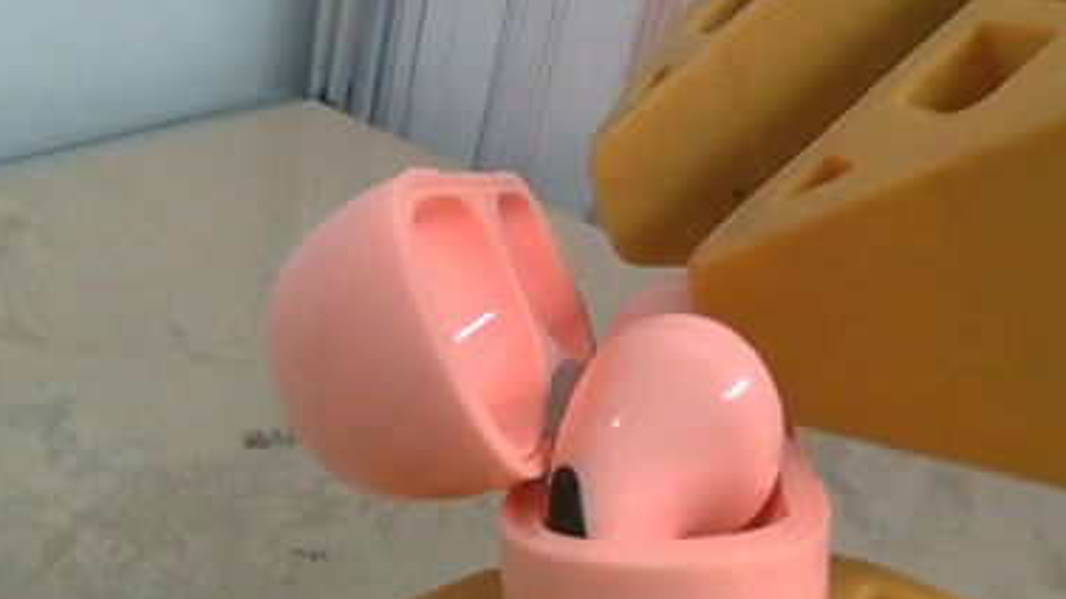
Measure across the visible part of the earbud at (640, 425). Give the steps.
True size ≈ 1.4 cm
Edges: (564, 418), (781, 440)
Size in the image = √((781 - 564)² + (440 - 418)²) = 218 px
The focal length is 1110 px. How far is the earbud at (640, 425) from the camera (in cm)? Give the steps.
Depth = focal length × true size / size in the image = 1110 × 1.4 / 218 = 7.1 cm
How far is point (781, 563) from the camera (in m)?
0.063
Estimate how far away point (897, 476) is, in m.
0.570
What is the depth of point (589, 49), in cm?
80.5
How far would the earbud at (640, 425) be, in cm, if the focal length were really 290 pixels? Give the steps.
Depth = focal length × true size / size in the image = 290 × 1.4 / 218 = 1.9 cm
